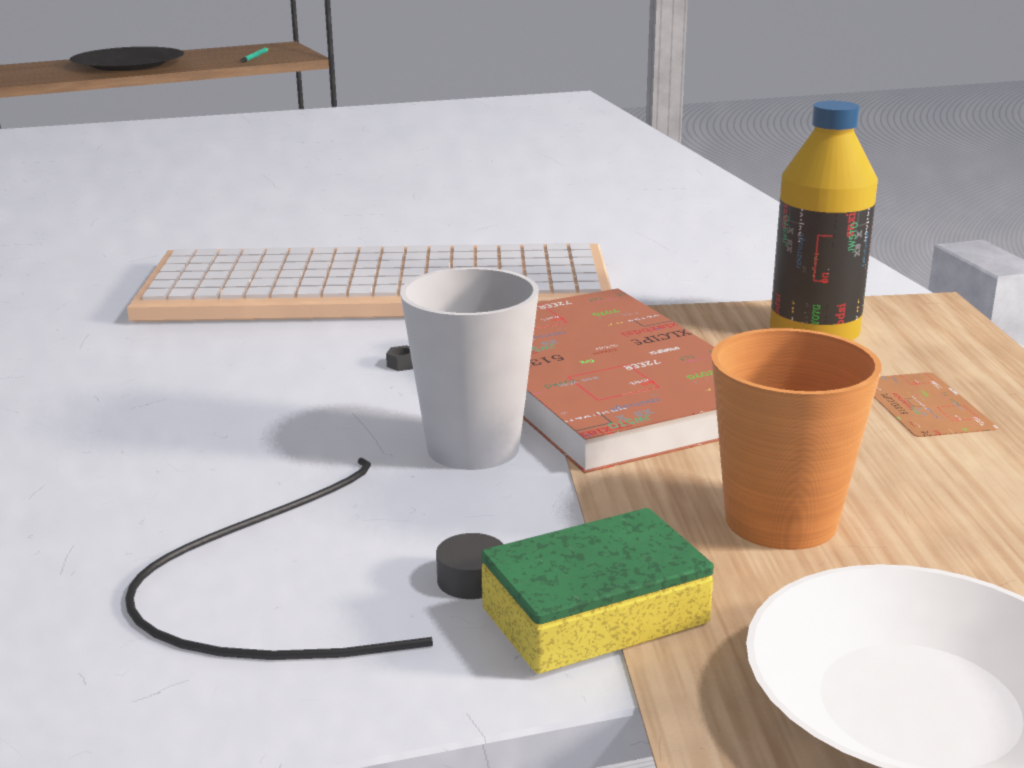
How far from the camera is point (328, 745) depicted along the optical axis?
20.08 inches

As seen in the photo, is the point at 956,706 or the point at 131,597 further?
the point at 131,597

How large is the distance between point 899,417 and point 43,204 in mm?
849

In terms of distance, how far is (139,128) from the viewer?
1.52 m

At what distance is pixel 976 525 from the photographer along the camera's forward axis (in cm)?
65.8

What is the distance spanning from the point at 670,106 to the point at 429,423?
3.01 m

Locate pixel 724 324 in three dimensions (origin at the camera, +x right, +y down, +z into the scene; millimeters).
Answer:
(154, -43, 919)

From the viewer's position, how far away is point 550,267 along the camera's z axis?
3.233ft

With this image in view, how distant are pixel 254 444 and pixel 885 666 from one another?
1.272 feet

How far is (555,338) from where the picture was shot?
33.01 inches

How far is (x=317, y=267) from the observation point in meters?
0.99

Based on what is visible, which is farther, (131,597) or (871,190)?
(871,190)

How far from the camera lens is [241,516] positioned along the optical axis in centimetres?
67.7

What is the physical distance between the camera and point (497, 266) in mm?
991

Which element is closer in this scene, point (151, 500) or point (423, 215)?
point (151, 500)

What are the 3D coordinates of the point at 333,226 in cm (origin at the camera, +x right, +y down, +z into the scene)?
(-16.3, -14.3, 115.3)

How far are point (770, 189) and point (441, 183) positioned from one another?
3.09 m
